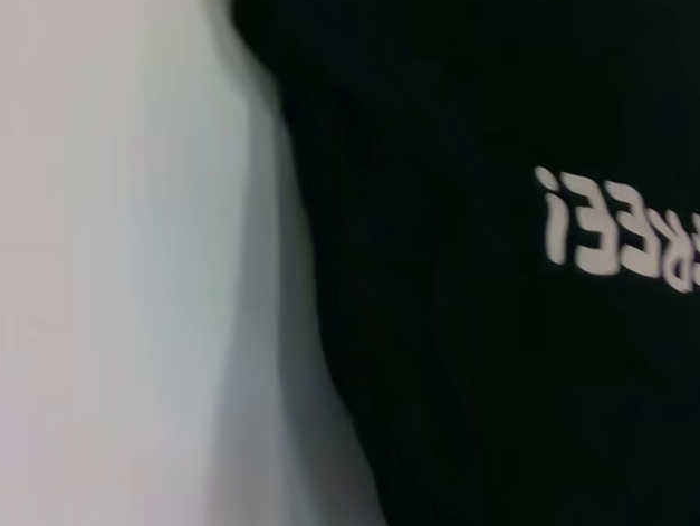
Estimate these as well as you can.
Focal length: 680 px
| viewer distance to the surface at (497, 75) | 13.2 inches |
| 3D distance between the surface at (686, 133) and the surface at (449, 27) | 8.7 inches |
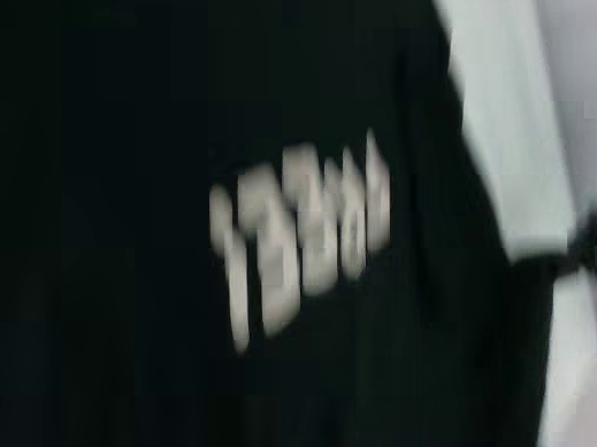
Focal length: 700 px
| viewer distance to the surface at (497, 192) | 24.8 inches |
| 3D distance between the surface at (565, 132) and the surface at (497, 105) | 11.3 inches |
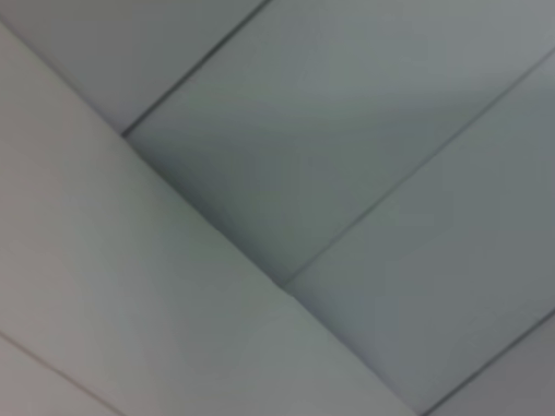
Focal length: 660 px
| viewer distance to the surface at (299, 75) | 37.0 inches |
| 3D distance between the surface at (298, 289) and the surface at (476, 380) | 14.0 inches |
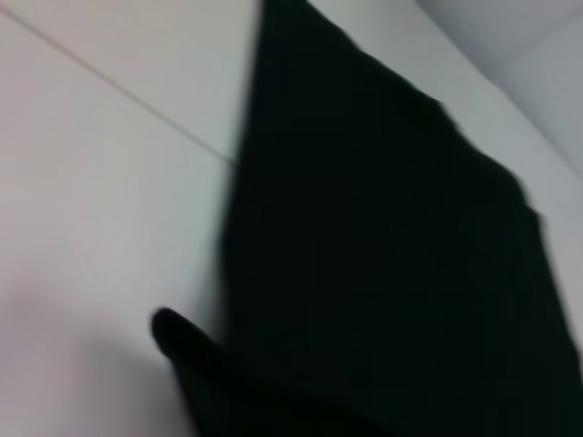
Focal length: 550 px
| viewer distance to the surface at (107, 47) | 12.7 inches |
| 3D distance between the surface at (244, 185) and the surface at (152, 251) | 3.6 inches |
